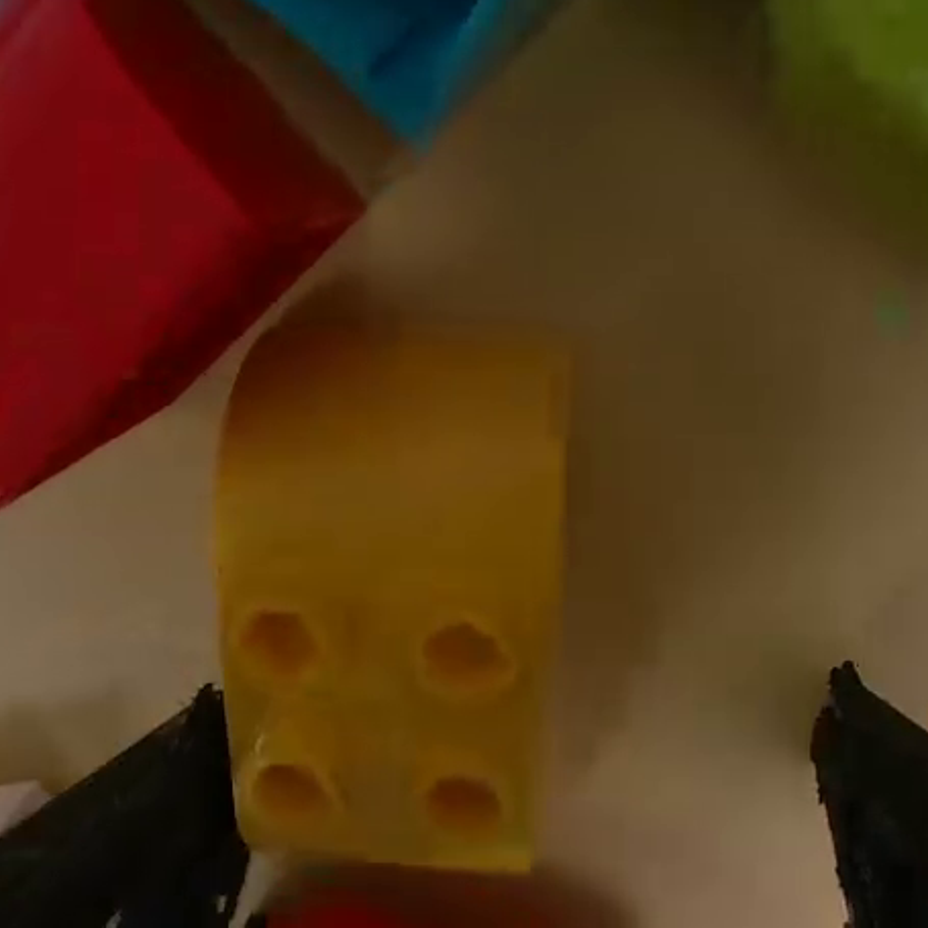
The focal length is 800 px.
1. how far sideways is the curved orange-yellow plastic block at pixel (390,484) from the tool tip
0.5 in left, approximately.
